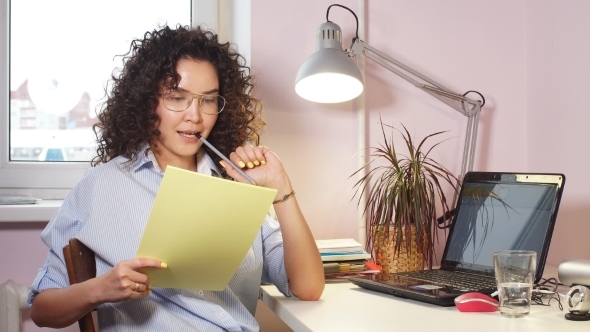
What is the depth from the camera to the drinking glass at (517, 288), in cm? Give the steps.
Edge pixels: (514, 250), (514, 317)
Actual size across the line of sight ~ 12.1 cm
Size in pixels = 317 - 250 = 67 px
Focal length ~ 680 px
Distance = focal length * actual size / size in pixels = 680 * 12.1 / 67 = 122.8 cm
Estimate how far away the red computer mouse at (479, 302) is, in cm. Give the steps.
Edge pixels: (454, 302), (498, 302)
Actual size across the line of sight ~ 8.0 cm
Size in pixels = 498 - 454 = 44 px
Distance = focal length * actual size / size in pixels = 680 * 8.0 / 44 = 123.6 cm
